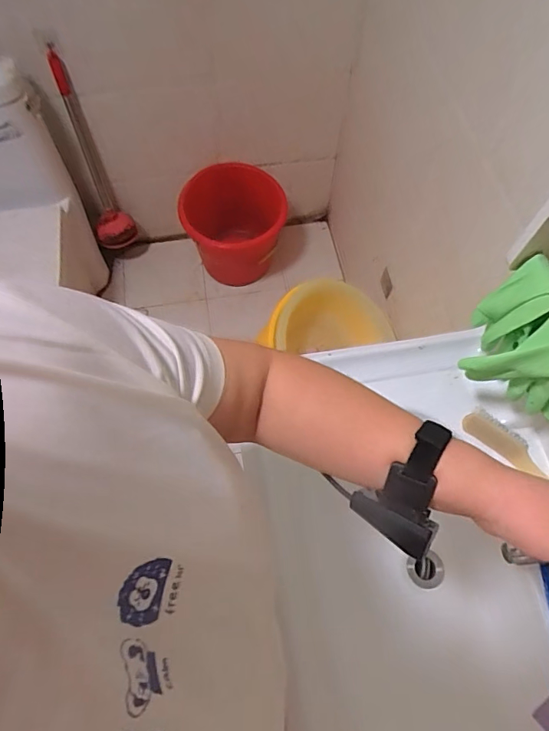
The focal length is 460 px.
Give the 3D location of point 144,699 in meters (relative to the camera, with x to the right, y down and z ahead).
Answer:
(-0.060, 0.155, 0.212)

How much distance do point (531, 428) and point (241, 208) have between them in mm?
1245

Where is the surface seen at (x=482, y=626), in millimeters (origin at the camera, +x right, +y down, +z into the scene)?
(306, 384, 669)

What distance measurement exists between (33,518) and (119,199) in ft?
5.036

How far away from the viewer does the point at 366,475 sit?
1.174 ft

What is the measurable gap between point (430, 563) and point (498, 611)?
111 millimetres

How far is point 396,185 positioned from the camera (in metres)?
1.680

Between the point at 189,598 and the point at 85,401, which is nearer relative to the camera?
the point at 85,401

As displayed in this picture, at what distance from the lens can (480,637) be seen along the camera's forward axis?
2.171ft

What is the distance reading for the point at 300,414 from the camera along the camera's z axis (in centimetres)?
35.8

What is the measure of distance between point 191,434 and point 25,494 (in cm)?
11.0

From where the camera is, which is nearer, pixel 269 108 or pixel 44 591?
pixel 44 591

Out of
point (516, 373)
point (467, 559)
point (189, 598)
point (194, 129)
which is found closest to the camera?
point (189, 598)

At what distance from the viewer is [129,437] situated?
24.9 centimetres

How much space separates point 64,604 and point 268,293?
1.586 m

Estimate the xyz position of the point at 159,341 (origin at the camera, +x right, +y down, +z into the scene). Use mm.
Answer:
(-76, -16, 299)

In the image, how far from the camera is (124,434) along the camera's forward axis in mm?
246

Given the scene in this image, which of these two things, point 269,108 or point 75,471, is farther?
point 269,108

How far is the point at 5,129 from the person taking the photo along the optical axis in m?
1.033

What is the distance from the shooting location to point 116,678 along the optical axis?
7.97 inches

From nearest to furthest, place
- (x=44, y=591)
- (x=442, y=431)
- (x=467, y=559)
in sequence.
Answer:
(x=44, y=591), (x=442, y=431), (x=467, y=559)

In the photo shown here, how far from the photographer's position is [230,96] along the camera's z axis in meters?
1.305

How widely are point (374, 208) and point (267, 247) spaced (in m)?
0.551
